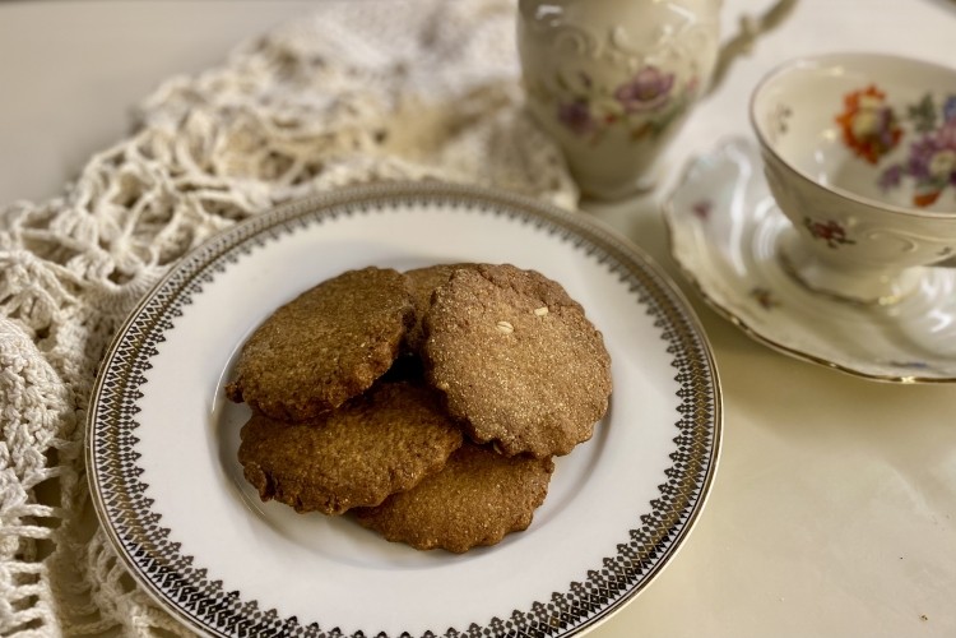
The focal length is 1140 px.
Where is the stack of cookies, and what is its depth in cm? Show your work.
Location: (421, 398)
Endpoints: (245, 425), (608, 375)
Span in pixels = √((608 - 245)² + (425 - 375)²) = 366 px
Physical span ≈ 10.7 cm
Depth = focal length × physical span / span in pixels = 1140 × 10.7 / 366 = 33.3 cm
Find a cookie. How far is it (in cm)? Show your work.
Location: (351, 449)
Endpoints: (244, 472), (455, 426)
Span in pixels = √((455 - 244)² + (472 - 426)²) = 216 px
Physical span ≈ 6.2 cm
Depth = focal length × physical span / span in pixels = 1140 × 6.2 / 216 = 32.7 cm
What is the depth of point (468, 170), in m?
0.445
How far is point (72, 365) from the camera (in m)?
0.353
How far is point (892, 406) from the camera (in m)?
0.376
